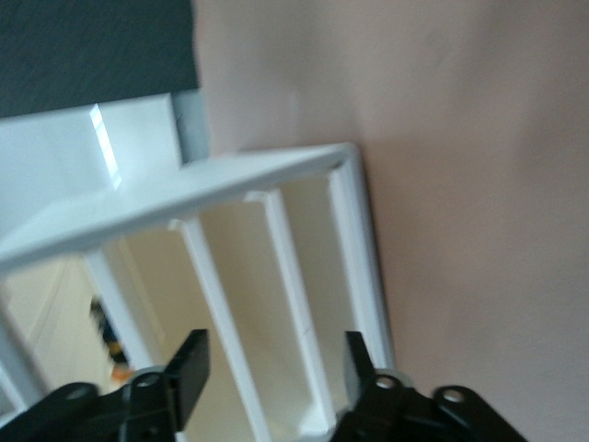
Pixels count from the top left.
- estimated depth of the spot at pixel (98, 408): 105 mm
- the spot at pixel (1, 255) camera range: 204 mm
- the spot at pixel (108, 283) compared to the spot at pixel (376, 305), nearer: the spot at pixel (108, 283)
- the spot at pixel (164, 403) depth: 98 mm
- deeper of the spot at pixel (190, 236) and the spot at pixel (359, 238): the spot at pixel (359, 238)
